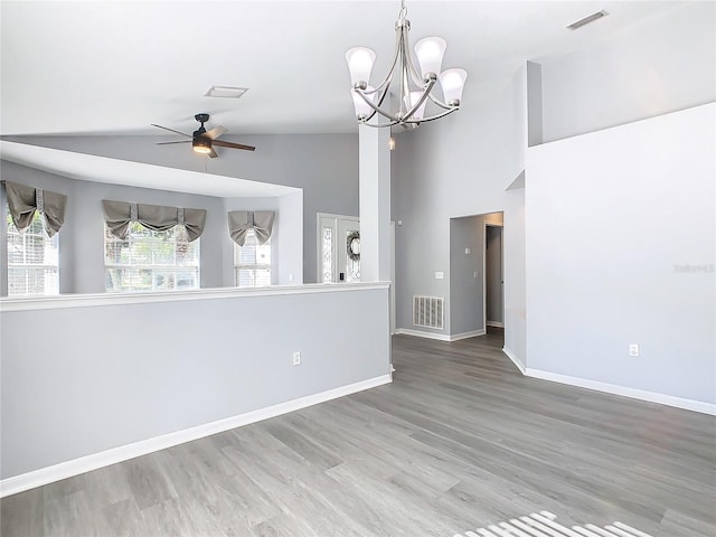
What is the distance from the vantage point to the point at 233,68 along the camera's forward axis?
3338 mm

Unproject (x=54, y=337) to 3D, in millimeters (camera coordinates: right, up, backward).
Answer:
(-1772, -401, -2309)

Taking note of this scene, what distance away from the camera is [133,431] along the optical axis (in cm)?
258

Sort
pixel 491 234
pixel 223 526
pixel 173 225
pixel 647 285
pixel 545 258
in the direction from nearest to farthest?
pixel 223 526
pixel 647 285
pixel 545 258
pixel 173 225
pixel 491 234

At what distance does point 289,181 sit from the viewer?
608cm

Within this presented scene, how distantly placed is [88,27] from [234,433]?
2.82 meters

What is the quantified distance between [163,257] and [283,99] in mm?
3538

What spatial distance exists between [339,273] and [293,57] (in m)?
3.82

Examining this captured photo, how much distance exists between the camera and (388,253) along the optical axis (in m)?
4.40

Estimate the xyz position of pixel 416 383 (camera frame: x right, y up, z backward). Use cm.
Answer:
(61, -120, -413)

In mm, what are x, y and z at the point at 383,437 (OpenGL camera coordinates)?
(179, -1205, -2814)

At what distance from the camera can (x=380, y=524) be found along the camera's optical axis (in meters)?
1.89

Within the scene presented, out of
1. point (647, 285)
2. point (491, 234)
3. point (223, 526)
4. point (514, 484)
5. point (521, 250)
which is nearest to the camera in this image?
point (223, 526)

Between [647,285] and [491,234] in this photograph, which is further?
[491,234]

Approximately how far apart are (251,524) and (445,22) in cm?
367

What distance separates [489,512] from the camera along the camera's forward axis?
1.96 m

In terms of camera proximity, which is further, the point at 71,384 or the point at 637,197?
the point at 637,197

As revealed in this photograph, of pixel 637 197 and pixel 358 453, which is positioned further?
pixel 637 197

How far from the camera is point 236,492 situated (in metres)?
2.14

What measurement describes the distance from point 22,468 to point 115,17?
2.64m

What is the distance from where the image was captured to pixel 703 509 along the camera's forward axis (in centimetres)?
196

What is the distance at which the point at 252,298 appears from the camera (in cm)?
314

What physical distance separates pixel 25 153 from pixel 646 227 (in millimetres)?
6294
